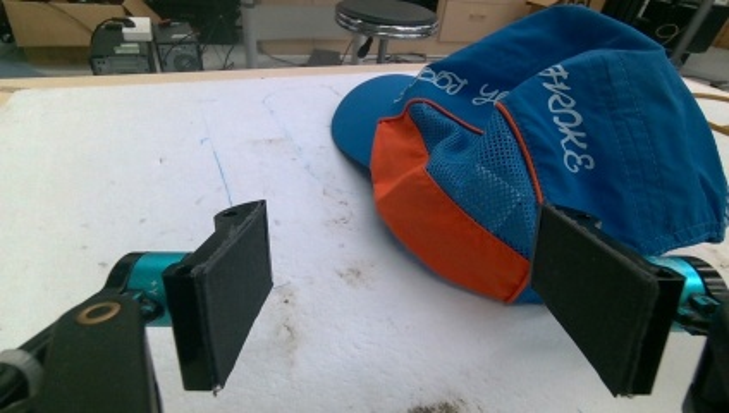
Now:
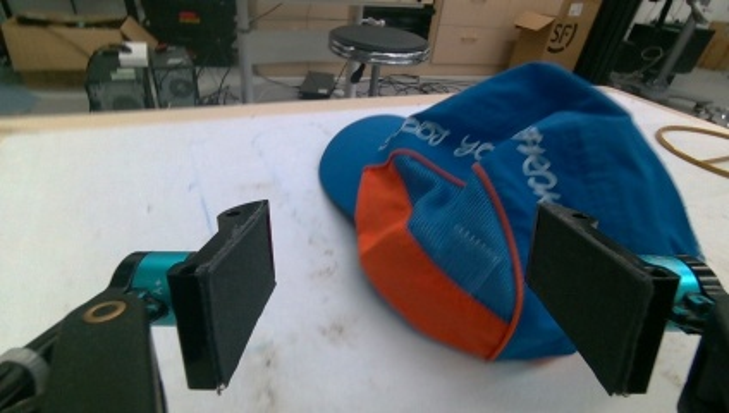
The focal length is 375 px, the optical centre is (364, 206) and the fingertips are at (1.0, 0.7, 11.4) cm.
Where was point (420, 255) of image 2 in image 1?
[438, 196]
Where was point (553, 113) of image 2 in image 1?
[579, 53]
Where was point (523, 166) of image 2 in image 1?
[548, 102]
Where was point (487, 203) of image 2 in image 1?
[509, 141]
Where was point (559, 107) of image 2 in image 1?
[585, 48]
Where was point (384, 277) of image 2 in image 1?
[400, 222]
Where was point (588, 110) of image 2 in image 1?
[618, 47]
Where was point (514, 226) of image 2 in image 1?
[539, 163]
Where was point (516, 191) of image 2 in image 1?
[541, 128]
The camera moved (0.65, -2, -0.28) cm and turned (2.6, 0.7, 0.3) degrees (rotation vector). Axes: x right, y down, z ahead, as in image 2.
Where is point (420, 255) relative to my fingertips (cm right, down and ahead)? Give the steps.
In image 1: (438, 196)
Lens distortion: small
Without the rotation = (438, 196) rotated by (-2.6, -0.7, -0.3) degrees = (433, 213)
Shift in y = 213 - 255 = -42 px
Pixels from centre = 213 - 206 = 7 px
Depth = (focal length * move down - pixels from centre * move ahead) / shift = (375 * (-2) - 7 * (-0.28)) / (-42) = (-750 - (-1.96)) / (-42) = -748.04 / (-42) = 17.8 cm
Right of the camera = (x - centre x) * depth / focal length = (420 - 364) * 17.8 / 375 = 2.7 cm
Down from the camera = (y - centre y) * depth / focal length = (255 - 206) * 17.8 / 375 = 2.3 cm
From the fingertips = (right, down, depth) - fingertips = (2.7, 2.3, 17.8) - (1.0, 0.7, 11.4) = (1.7, 1.6, 6.4) cm
Between the fingers? no
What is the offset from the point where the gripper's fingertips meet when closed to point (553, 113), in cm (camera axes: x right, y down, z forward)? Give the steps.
In image 1: (579, 53)
Lens distortion: small
Without the rotation = (579, 53) rotated by (-2.6, -0.7, -0.3) degrees = (569, 72)
Shift in y = 72 - 113 = -41 px
Pixels from centre = 72 - 206 = -134 px
Depth = (focal length * move down - pixels from centre * move ahead) / shift = (375 * (-2) - (-134) * (-0.28)) / (-41) = (-750 - 37.52) / (-41) = -787.52 / (-41) = 19.2 cm
Right of the camera = (x - centre x) * depth / focal length = (553 - 364) * 19.2 / 375 = 9.7 cm
Down from the camera = (y - centre y) * depth / focal length = (113 - 206) * 19.2 / 375 = -4.8 cm
From the fingertips = (right, down, depth) - fingertips = (9.7, -4.8, 19.2) - (1.0, 0.7, 11.4) = (8.7, -5.5, 7.8) cm
Between the fingers? no
